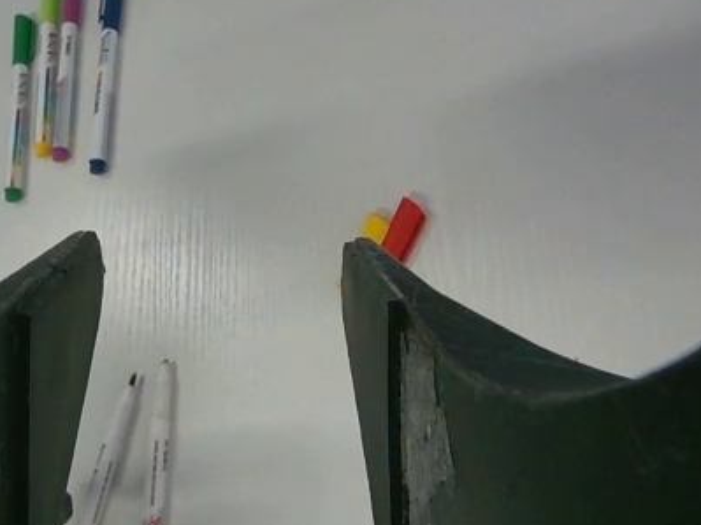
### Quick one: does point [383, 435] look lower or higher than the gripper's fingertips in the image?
Lower.

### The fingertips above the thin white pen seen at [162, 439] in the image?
Yes.

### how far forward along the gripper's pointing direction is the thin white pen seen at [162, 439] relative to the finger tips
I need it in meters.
Approximately 0.03 m.

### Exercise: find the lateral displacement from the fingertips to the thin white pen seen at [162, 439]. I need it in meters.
0.04 m left.

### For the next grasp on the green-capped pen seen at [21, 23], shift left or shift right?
Left.

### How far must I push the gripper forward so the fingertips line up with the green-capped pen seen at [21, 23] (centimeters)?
Approximately 31 cm.

